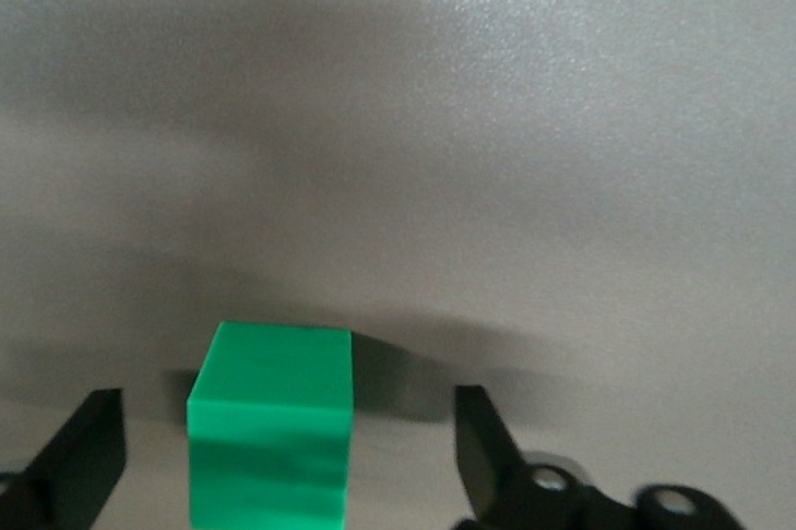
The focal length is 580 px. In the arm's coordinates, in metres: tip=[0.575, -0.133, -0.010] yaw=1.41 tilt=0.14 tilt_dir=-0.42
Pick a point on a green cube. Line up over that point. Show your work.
Green cube: pixel (272, 395)
Where the gripper would land: (289, 398)
Error right in the image ~ -0.001 m
Error up in the image ~ 0.023 m
Image right, in the arm's axes = (cos(yaw), sin(yaw)) = (cos(1.41), sin(1.41)) = (0.160, 0.987)
Image up, in the arm's axes = (-sin(yaw), cos(yaw)) = (-0.987, 0.160)
Move = error right * image right + error up * image up = -0.001 * (0.160, 0.987) + 0.023 * (-0.987, 0.160) = (-0.023, 0.003) m
Goal = tip + move = (0.575, -0.133) + (-0.023, 0.003) = (0.552, -0.130) m
Length of the move = sqrt((-0.023)**2 + 0.003**2) = 0.023 m
Already lined up (within 0.02 m)? 0.023 >= 0.02, so no
